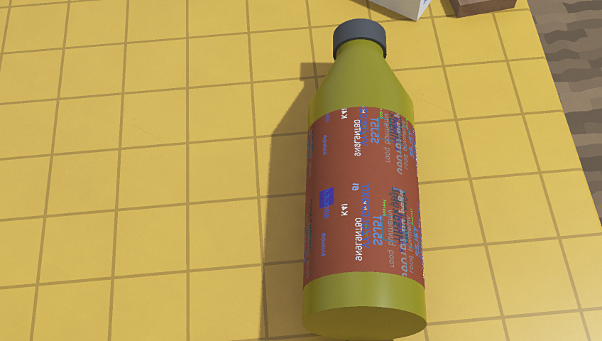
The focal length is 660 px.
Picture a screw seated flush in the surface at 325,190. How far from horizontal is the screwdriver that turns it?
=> Approximately 49°
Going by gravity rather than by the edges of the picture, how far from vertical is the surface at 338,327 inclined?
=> Approximately 0°
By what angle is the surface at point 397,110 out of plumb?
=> Approximately 52°
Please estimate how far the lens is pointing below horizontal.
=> Approximately 61°
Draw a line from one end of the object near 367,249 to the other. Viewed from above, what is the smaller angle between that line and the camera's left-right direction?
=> Approximately 88°
